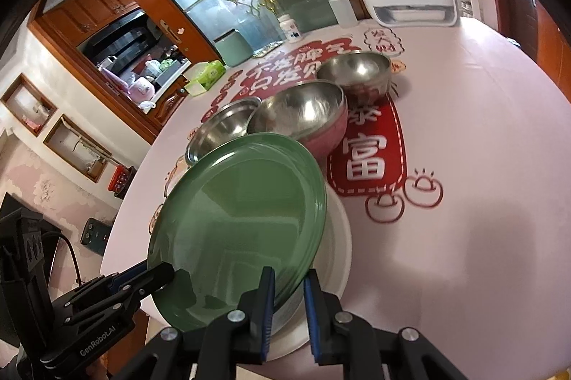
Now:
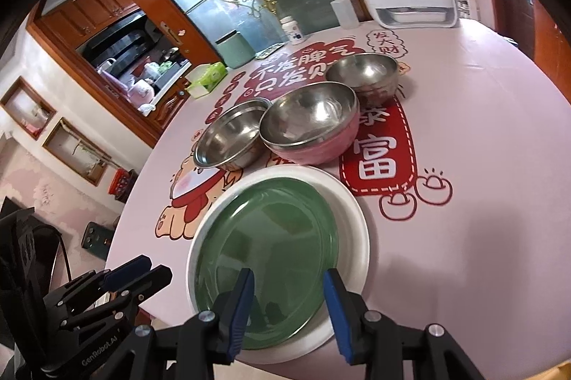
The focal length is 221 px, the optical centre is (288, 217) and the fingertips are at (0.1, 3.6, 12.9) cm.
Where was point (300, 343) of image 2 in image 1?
[282, 343]
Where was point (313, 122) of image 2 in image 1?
[301, 121]
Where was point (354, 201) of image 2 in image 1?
[339, 203]
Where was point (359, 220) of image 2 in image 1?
[343, 222]
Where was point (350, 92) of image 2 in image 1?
[339, 91]
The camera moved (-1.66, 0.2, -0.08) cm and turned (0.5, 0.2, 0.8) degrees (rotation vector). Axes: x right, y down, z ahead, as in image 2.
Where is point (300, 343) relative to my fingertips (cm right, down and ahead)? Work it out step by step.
Match in image 1: (282, 343)
Lens distortion: too large to triangulate
Depth by eye ≈ 16.5 cm
Right of the camera ≈ 1.0 cm
Down from the camera ≈ 10.8 cm
Offset = (right, down, depth) - fingertips = (1.0, 10.8, 16.5) - (0.1, 3.6, 12.9) = (0.9, 7.2, 3.6) cm
Is that point where the fingertips would close? no
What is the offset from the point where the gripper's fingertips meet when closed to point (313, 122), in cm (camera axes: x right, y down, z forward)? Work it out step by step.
Match in image 1: (301, 121)
Lens distortion: too large to triangulate
Depth by eye ≈ 25.7 cm
Right of the camera ≈ 3.1 cm
Down from the camera ≈ -11.9 cm
Offset = (right, down, depth) - fingertips = (3.1, -11.9, 25.7) - (0.1, 3.6, 12.9) = (3.0, -15.5, 12.8) cm
Is that point where the fingertips would close? no
